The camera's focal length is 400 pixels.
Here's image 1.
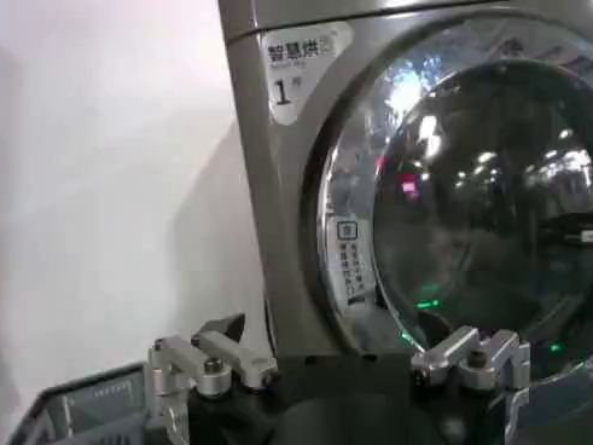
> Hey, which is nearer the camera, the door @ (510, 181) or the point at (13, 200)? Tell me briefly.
Should be the door @ (510, 181).
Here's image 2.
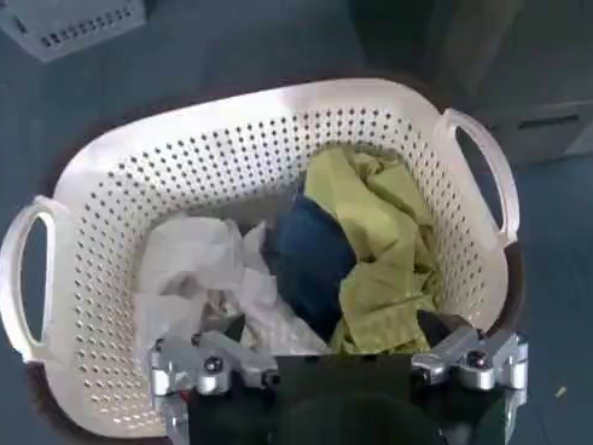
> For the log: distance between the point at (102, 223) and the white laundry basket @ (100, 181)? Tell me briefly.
It's about 4.5 centimetres.
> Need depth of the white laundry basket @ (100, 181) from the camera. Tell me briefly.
Approximately 42.5 centimetres.
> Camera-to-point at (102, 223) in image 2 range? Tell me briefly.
Estimated at 43.5 centimetres.
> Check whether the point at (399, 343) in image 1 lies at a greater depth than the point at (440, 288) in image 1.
No
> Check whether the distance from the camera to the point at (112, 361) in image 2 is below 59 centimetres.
Yes
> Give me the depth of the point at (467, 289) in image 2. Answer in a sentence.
The camera is 36.5 centimetres from the point at (467, 289) in image 2.
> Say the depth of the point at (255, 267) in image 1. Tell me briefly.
Depth: 134.4 centimetres.
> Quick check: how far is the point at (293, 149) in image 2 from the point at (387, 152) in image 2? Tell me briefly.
Roughly 11.2 centimetres.
